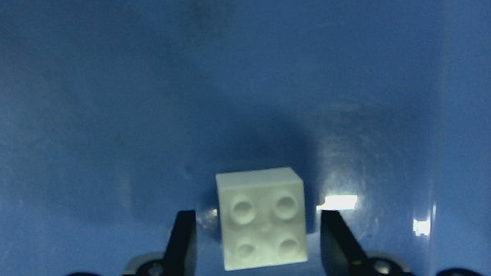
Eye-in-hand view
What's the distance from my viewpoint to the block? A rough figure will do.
15 centimetres
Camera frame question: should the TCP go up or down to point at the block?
up
